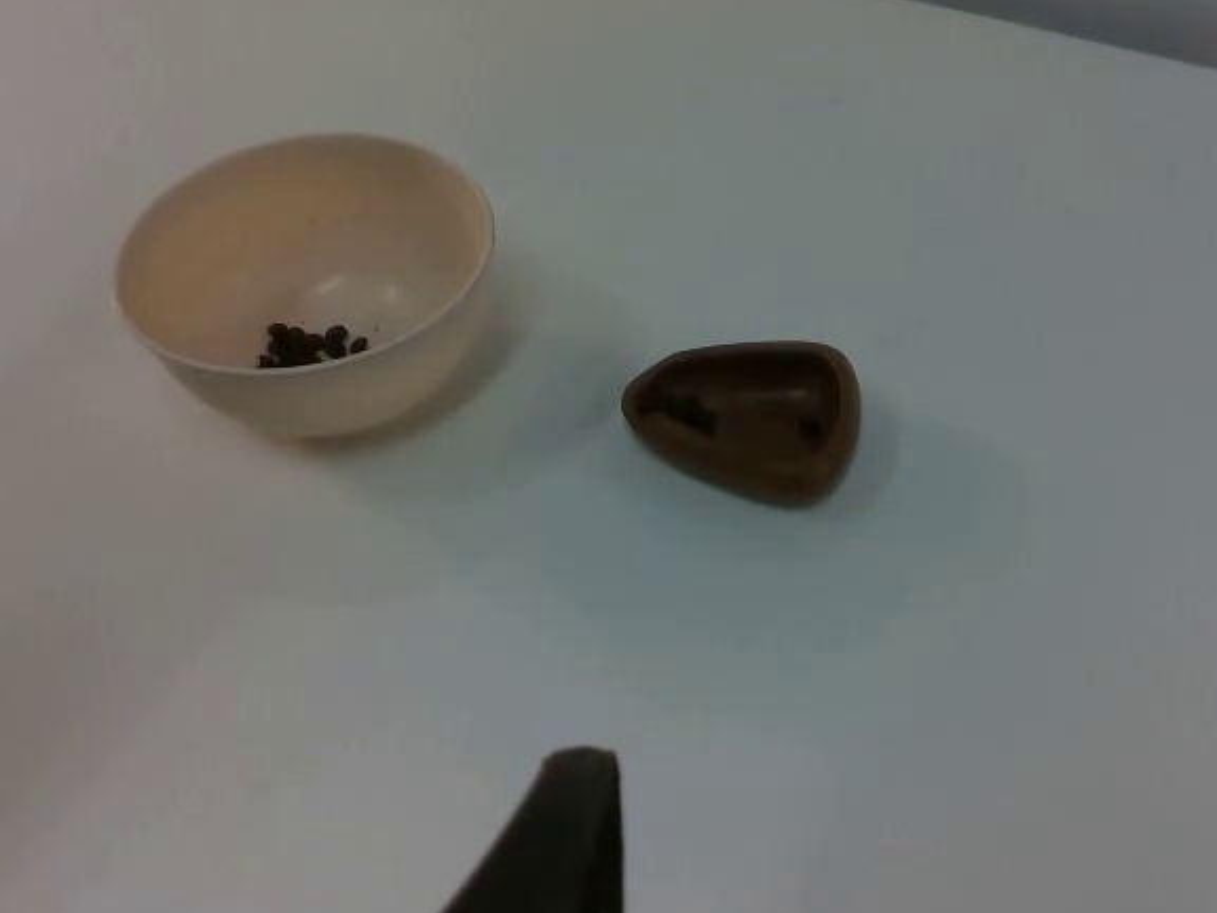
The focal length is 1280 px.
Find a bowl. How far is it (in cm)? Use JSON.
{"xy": [364, 233], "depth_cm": 57.1}
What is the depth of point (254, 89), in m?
0.703
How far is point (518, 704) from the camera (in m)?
0.444
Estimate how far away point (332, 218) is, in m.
0.567
